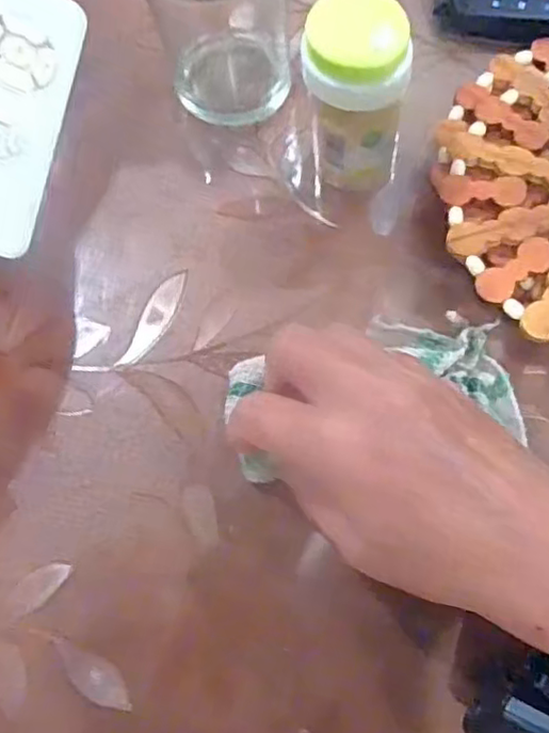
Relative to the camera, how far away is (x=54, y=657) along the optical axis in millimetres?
285

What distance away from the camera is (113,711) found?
10.73 inches

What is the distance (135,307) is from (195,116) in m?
0.121

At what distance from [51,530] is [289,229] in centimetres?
18.4

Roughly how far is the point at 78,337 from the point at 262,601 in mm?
154

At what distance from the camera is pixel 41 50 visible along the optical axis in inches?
13.66

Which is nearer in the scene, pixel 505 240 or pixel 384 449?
pixel 384 449

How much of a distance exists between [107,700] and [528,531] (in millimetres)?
187

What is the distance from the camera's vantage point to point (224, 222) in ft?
1.153

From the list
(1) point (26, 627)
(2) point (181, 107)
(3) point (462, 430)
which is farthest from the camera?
(2) point (181, 107)

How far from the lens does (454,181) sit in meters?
0.320

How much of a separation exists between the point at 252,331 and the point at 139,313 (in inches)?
2.22

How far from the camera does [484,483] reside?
210 millimetres

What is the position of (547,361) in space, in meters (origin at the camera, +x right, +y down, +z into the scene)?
(0.132, -0.003, 0.310)

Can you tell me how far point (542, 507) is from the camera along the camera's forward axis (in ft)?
0.670

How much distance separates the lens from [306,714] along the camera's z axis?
0.262m

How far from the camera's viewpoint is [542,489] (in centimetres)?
20.9

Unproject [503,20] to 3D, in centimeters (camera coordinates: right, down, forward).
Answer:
(13.1, -19.5, 38.2)

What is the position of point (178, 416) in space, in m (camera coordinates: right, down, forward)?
(-0.044, 0.024, 0.318)

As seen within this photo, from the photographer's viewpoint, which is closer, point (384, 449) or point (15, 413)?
point (384, 449)

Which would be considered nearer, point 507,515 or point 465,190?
point 507,515

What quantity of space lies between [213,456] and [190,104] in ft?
0.660

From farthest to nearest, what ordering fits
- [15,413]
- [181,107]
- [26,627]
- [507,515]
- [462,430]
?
[181,107]
[15,413]
[26,627]
[462,430]
[507,515]
